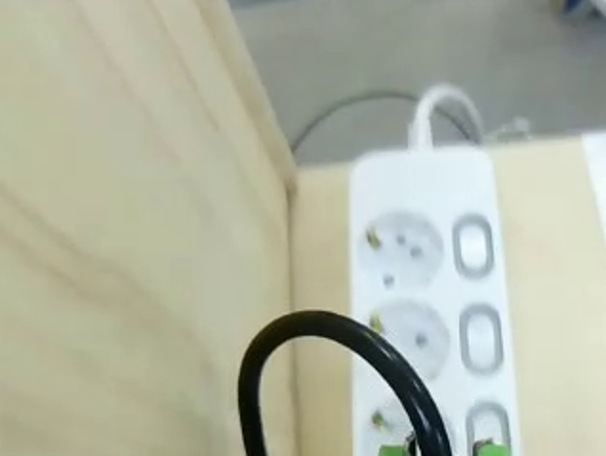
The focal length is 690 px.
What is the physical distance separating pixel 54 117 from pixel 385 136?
1.313 meters

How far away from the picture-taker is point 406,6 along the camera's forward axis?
1597 millimetres

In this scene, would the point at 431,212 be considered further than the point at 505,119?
No

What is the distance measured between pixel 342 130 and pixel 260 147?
113.4cm

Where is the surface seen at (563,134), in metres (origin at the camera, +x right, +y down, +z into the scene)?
(0.539, -0.205, 1.370)

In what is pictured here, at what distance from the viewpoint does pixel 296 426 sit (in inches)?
12.08

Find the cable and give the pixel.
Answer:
[256, 392]

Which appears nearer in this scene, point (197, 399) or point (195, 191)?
point (197, 399)

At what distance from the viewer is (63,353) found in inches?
6.15

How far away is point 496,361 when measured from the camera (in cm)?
26.7

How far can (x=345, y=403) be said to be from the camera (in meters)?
0.305

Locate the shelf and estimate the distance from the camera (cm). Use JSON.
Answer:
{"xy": [16, 207], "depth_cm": 14.5}

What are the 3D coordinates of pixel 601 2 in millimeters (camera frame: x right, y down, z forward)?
(215, -173, 463)

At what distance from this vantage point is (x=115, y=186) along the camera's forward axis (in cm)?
19.5

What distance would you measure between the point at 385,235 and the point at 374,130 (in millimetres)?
1178

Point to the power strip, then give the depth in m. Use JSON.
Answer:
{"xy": [425, 285], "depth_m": 0.288}

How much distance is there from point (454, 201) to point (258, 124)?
113 millimetres

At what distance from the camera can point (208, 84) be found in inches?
11.23

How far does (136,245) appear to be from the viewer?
0.205 m

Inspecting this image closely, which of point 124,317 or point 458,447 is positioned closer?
point 124,317
